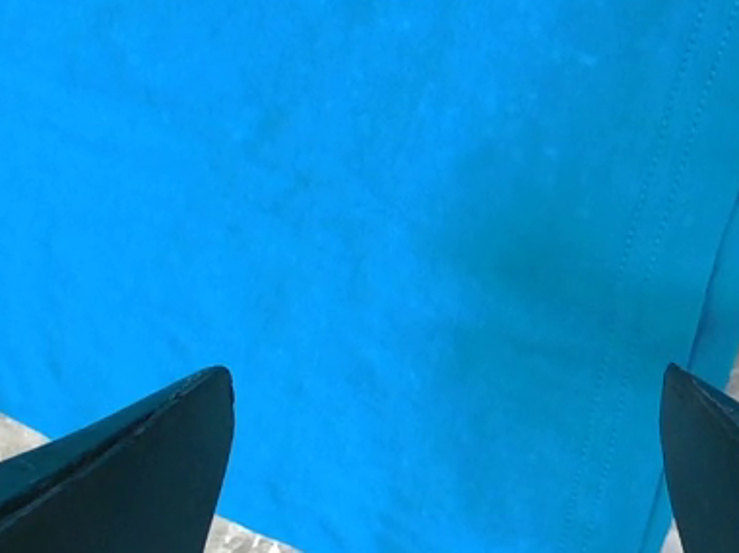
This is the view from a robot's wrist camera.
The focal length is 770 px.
The difference in camera distance, the spot at pixel (249, 458) minus the spot at pixel (406, 183), is 4.8 cm.
The picture puts the spot at pixel (251, 476) at a depth of 25.0 cm.
The scene depth at the spot at pixel (530, 171) is 18.6 cm.
